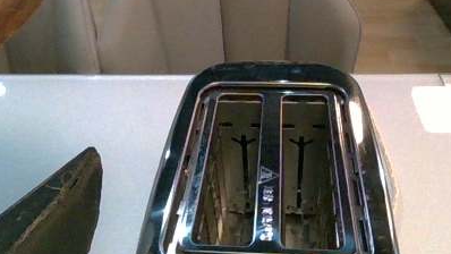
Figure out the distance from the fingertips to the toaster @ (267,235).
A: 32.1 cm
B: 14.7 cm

B

